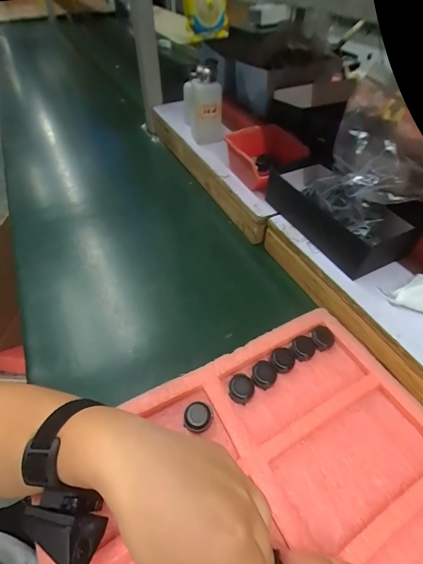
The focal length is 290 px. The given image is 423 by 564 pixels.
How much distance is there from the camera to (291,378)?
1.131 ft

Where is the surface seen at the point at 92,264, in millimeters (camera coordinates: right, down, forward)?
(-200, -29, 485)

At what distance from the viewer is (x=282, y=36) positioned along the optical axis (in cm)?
57.9

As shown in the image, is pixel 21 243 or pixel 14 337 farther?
pixel 14 337

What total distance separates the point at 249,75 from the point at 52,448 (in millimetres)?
704

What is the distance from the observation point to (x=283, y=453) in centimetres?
29.1

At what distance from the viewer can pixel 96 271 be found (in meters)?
0.479

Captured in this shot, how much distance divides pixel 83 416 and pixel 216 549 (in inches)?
5.14

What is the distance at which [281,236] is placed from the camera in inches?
17.08

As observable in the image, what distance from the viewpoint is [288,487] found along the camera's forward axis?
0.274 meters

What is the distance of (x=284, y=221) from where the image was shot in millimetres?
453

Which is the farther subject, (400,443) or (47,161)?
(47,161)

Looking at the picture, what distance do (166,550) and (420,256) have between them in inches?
16.56

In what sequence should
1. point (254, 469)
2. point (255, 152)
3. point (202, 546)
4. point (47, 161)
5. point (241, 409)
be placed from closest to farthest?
point (202, 546), point (254, 469), point (241, 409), point (255, 152), point (47, 161)

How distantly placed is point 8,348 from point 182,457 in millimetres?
754

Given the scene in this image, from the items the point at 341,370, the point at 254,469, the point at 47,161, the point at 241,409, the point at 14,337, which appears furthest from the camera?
the point at 47,161

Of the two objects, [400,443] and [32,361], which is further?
[32,361]

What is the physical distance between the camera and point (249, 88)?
2.051 ft

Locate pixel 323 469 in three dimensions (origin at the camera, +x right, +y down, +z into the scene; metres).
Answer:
(0.110, 0.184, 0.283)

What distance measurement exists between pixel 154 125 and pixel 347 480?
769 mm

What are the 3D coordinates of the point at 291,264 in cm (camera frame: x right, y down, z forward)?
(12.3, -2.7, 44.3)

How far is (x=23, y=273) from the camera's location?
0.456 metres

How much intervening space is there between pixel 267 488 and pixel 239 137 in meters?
0.506
